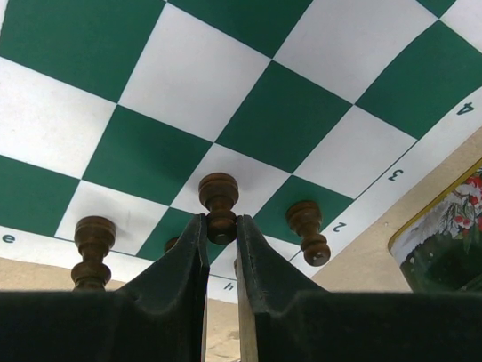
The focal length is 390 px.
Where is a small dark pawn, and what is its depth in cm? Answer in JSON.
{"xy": [304, 213], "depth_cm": 16.8}
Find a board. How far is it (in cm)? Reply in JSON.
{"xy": [60, 86], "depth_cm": 12.0}
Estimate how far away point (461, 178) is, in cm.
17.7
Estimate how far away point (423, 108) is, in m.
0.14
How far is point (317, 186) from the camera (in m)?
0.17
